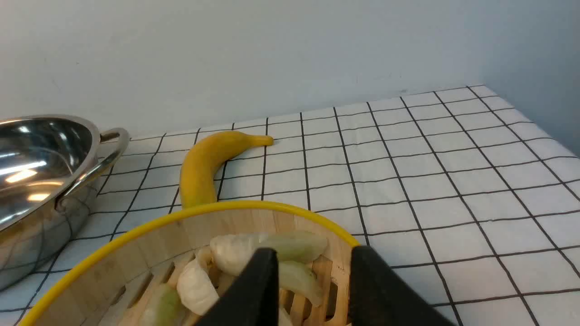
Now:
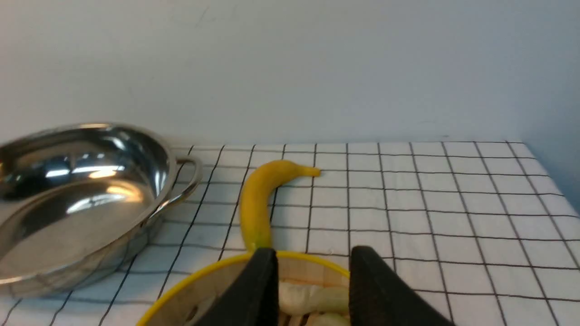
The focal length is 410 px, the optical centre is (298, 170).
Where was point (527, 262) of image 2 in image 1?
[506, 187]
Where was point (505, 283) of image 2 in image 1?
[485, 210]
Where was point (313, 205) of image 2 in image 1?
[267, 172]
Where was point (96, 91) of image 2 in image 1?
[15, 91]
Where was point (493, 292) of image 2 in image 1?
[473, 220]
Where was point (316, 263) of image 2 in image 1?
[264, 209]
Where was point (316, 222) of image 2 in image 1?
[270, 188]
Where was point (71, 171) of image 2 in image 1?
out of view
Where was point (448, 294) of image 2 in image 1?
[423, 231]
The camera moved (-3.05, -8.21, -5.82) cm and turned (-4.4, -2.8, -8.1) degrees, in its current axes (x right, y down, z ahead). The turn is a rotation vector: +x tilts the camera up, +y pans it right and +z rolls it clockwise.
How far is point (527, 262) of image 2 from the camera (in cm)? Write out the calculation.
In image 1: (506, 187)
Lens distortion: small
Corrected for the turn = (506, 187) rotated by (4.4, 2.8, 8.1) degrees = (529, 187)
Disparity in y = 187 - 262 = -75 px
Pixels from centre = 187 - 170 = 17 px
Depth = (focal length · move down - pixels from centre · move ahead) / disparity = (410 · (-8.21) - 17 · (-5.82)) / (-75) = (-3366.1 - (-98.94)) / (-75) = -3267.16 / (-75) = 43.6 cm
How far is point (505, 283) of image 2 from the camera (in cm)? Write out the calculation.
In image 1: (485, 210)
Lens distortion: small
Corrected for the turn = (485, 210) rotated by (4.4, 2.8, 8.1) degrees = (503, 207)
Disparity in y = 207 - 283 = -76 px
Pixels from centre = 207 - 170 = 37 px
Depth = (focal length · move down - pixels from centre · move ahead) / disparity = (410 · (-8.21) - 37 · (-5.82)) / (-76) = (-3366.1 - (-215.34)) / (-76) = -3150.76 / (-76) = 41.5 cm
